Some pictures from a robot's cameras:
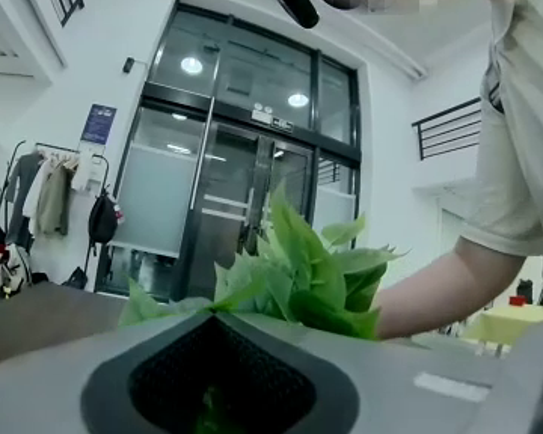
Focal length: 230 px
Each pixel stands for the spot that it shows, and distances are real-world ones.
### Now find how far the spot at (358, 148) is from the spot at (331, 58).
About 5.7 feet

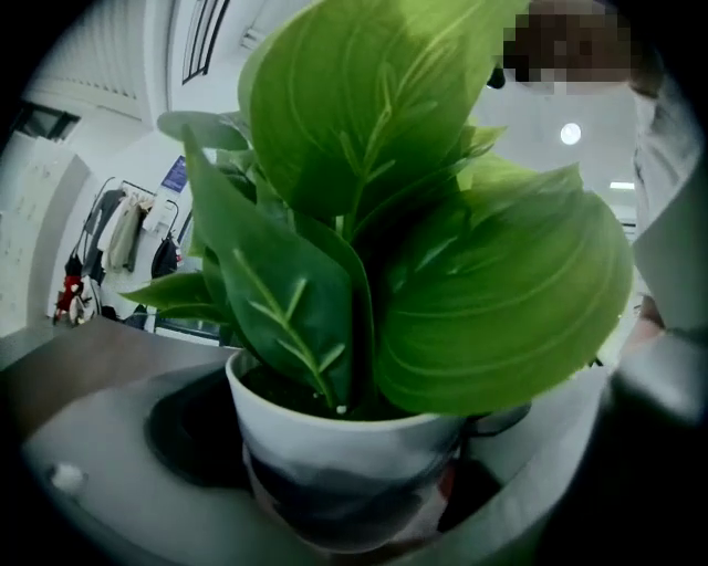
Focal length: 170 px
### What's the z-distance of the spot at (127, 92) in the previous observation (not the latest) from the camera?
About 6.3 feet

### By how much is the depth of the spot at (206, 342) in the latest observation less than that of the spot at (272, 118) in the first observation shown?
3.7 feet

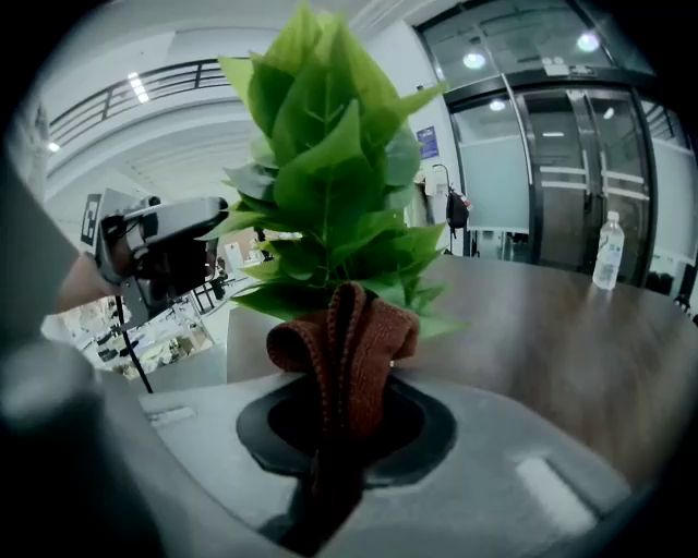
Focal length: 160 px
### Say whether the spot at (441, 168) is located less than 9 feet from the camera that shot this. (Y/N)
Y

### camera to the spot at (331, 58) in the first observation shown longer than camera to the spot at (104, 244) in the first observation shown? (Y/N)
Y

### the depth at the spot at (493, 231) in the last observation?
About 6.0 feet

